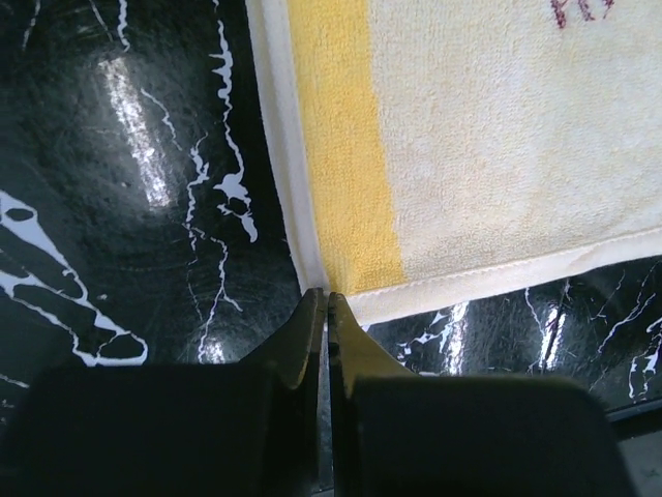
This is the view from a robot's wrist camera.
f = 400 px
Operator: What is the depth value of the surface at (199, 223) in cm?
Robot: 14
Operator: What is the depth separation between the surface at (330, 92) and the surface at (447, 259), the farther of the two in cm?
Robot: 4
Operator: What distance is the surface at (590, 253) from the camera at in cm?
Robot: 18
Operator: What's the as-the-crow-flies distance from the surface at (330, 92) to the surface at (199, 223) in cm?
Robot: 6
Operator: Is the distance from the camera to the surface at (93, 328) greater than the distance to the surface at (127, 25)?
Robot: Yep
